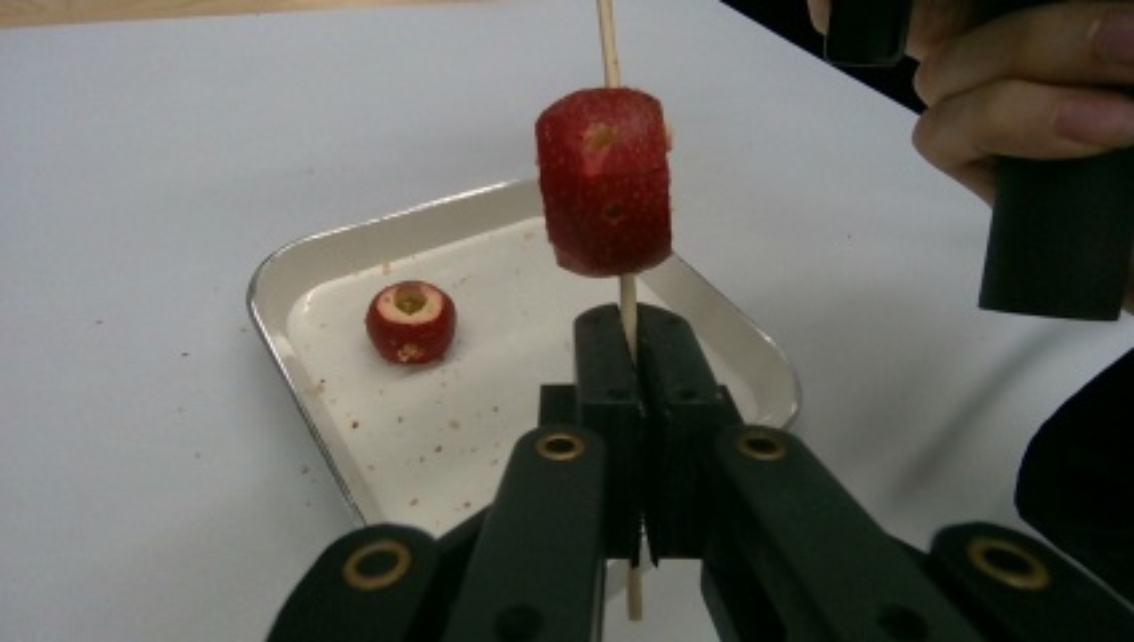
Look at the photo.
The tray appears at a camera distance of 7.1 inches.
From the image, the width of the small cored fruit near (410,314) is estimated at 1.1 inches.
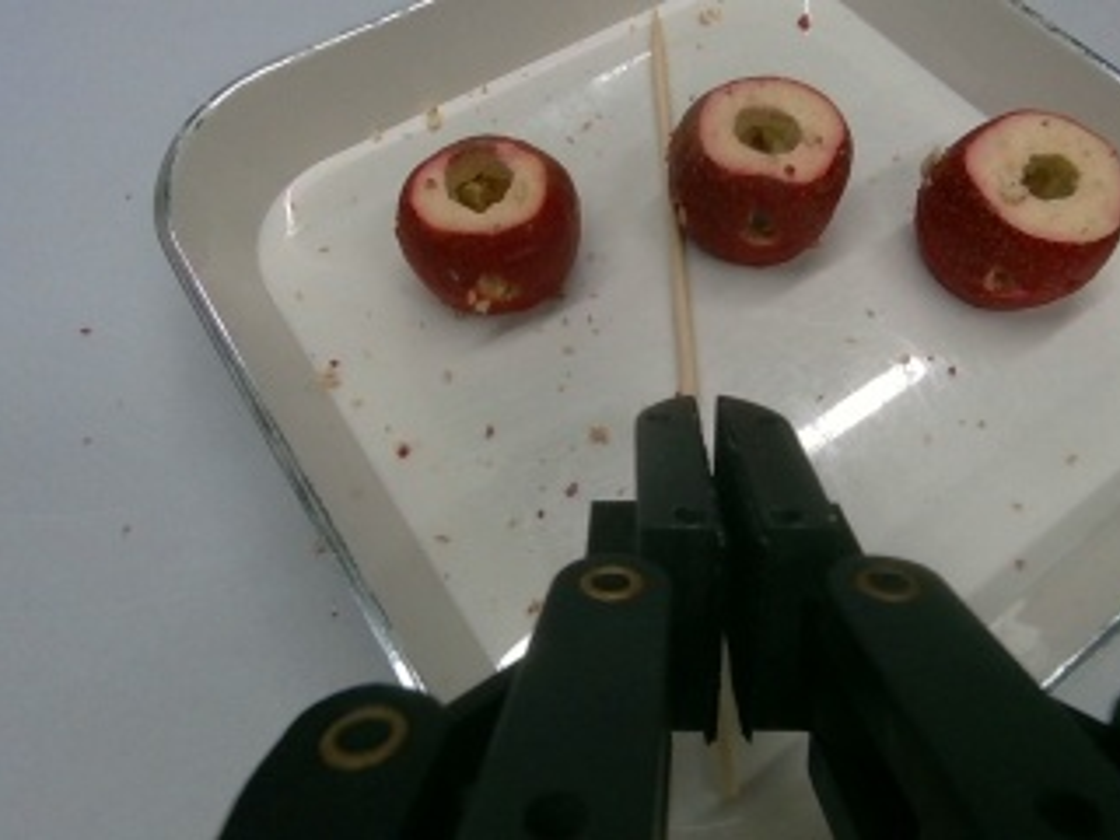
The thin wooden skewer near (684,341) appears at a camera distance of 4.9 inches.
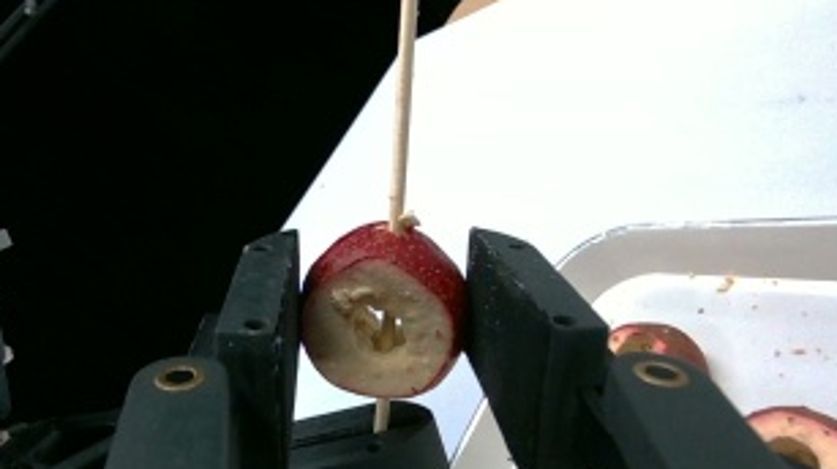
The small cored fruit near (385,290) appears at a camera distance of 3.3 inches.
